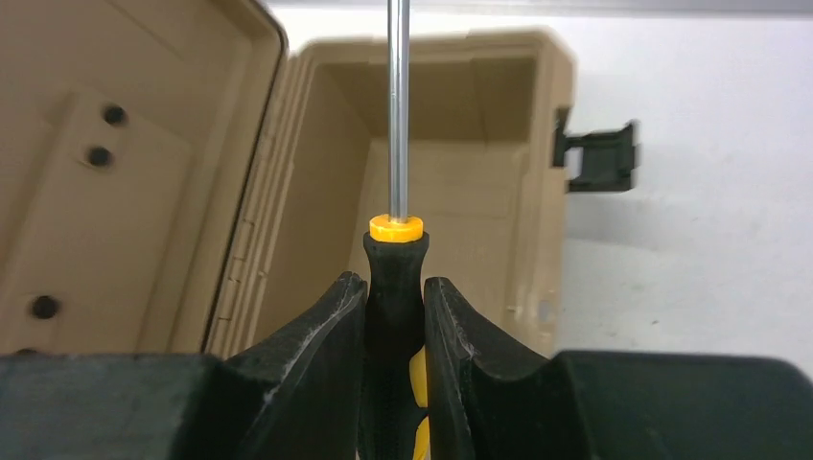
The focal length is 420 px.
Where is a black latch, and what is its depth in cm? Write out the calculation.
Position in the image: (598, 158)
Edges: (553, 149), (636, 154)
Size in pixels = √((636 − 553)² + (154 − 149)²) = 83 px
Real size ≈ 6.0 cm
Depth = focal length × real size ÷ size in pixels = 420 × 6.0 ÷ 83 = 30.4 cm
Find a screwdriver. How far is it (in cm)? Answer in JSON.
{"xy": [393, 257], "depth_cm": 12.9}
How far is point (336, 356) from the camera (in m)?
0.080
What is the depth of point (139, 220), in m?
0.281
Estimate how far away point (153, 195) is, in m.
0.289
